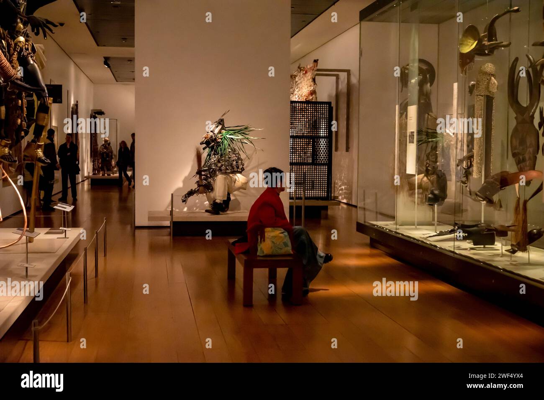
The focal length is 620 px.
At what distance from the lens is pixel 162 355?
14.6 ft

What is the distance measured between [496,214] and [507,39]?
175cm

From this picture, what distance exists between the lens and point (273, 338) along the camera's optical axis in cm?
491

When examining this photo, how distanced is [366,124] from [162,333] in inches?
226

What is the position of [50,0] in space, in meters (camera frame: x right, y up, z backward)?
(-2.36, 2.13, -6.61)

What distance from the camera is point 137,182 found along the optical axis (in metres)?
11.5

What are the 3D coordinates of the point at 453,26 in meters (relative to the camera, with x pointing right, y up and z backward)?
(2.07, 1.98, -7.07)

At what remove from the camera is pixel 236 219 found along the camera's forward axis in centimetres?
1057

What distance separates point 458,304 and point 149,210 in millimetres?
6824

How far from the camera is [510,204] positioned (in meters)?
5.99

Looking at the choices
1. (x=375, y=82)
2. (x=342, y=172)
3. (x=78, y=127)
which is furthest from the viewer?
(x=78, y=127)

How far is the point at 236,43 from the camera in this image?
11.7m

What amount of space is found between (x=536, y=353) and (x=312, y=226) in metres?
7.70

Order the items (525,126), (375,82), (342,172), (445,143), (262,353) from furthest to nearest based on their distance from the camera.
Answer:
(342,172) → (375,82) → (445,143) → (525,126) → (262,353)

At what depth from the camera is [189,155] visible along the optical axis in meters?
11.5

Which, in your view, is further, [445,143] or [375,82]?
[375,82]

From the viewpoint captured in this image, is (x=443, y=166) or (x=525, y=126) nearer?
(x=525, y=126)

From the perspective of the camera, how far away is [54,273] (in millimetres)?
6738

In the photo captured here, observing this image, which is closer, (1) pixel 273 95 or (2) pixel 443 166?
(2) pixel 443 166

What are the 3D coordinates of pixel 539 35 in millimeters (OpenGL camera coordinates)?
(2397, 1479, -5551)

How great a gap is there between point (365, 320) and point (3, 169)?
3321 mm

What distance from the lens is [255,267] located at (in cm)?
584

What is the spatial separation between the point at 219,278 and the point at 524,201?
3.41 m
